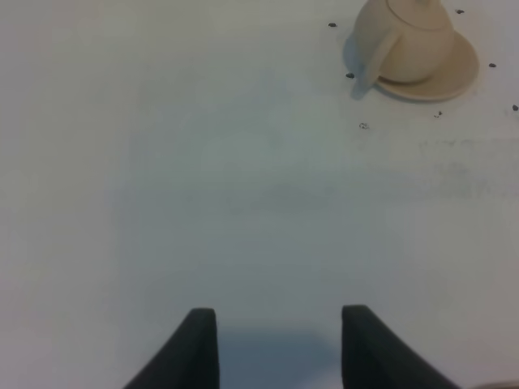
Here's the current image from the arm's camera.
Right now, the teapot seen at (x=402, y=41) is 0.347 m from the gripper tips.
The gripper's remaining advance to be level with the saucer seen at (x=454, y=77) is 0.356 m.
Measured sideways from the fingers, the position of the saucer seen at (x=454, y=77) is 0.173 m to the right.
